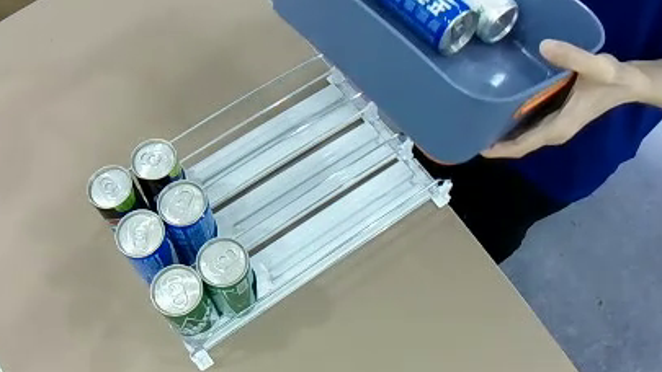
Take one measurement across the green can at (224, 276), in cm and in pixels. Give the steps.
Real size ≈ 4.6 cm
Edge pixels: (206, 286), (249, 265)
Apparent size = √((249 - 206)² + (286 - 265)²) = 48 px
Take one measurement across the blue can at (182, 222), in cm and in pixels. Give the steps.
Real size ≈ 4.8 cm
Edge pixels: (167, 229), (211, 212)
Apparent size = √((211 - 167)² + (229 - 212)²) = 47 px
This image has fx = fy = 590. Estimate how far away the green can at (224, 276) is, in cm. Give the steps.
Distance = focal length × real size / apparent size = 590 × 4.6 / 48 = 56.5 cm
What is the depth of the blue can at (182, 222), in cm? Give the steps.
Distance = focal length × real size / apparent size = 590 × 4.8 / 47 = 60.3 cm
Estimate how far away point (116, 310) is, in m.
0.691
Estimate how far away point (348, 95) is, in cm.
79.6
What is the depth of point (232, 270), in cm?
56.7
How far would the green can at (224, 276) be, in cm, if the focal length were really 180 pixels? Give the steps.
Distance = focal length × real size / apparent size = 180 × 4.6 / 48 = 17.2 cm
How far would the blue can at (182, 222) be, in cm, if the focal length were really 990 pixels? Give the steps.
Distance = focal length × real size / apparent size = 990 × 4.8 / 47 = 101.1 cm
